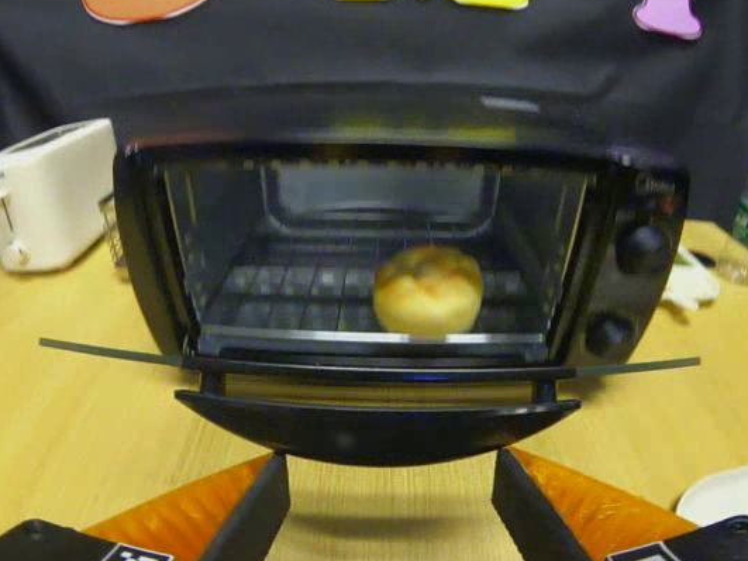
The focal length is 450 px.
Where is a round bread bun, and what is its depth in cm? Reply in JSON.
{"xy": [431, 284], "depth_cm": 26.5}
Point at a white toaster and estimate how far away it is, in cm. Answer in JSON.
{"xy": [42, 181], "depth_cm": 35.6}
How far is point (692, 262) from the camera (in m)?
0.44
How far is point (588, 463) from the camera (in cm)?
23.8
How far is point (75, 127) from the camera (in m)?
0.48
